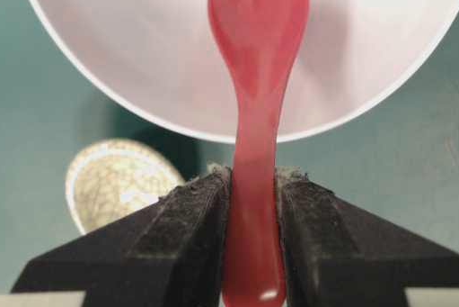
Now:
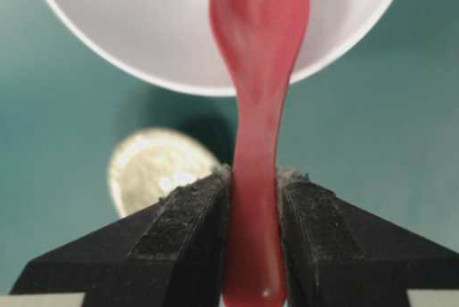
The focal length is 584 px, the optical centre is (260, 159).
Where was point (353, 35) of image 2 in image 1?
[356, 108]
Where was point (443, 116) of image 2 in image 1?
[414, 169]
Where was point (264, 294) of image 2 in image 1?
moved
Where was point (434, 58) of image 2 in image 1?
[418, 114]
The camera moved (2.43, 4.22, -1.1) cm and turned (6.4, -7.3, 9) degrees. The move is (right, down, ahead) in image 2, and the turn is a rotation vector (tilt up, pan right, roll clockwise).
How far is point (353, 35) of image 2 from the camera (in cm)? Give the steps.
Match in image 1: (356, 108)
Lens distortion: small
Corrected for the turn = (356, 108) rotated by (-6.4, 7.3, -9) degrees = (429, 152)
Disparity in y = 152 - 35 = 117 px
Pixels from centre = 152 - 159 = -7 px
Depth = (focal length · move down - pixels from centre · move ahead) / disparity = (584 · 4.22 - (-7) · (-1.1)) / 117 = (2464.48 - 7.7) / 117 = 2456.78 / 117 = 21.0 cm
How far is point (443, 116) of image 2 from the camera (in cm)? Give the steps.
Match in image 1: (414, 169)
Lens distortion: small
Corrected for the turn = (414, 169) rotated by (-6.4, 7.3, -9) degrees = (503, 205)
Disparity in y = 205 - 116 = 89 px
Pixels from centre = 205 - 159 = 46 px
Depth = (focal length · move down - pixels from centre · move ahead) / disparity = (584 · 4.22 - 46 · (-1.1)) / 89 = (2464.48 - (-50.6)) / 89 = 2515.08 / 89 = 28.3 cm
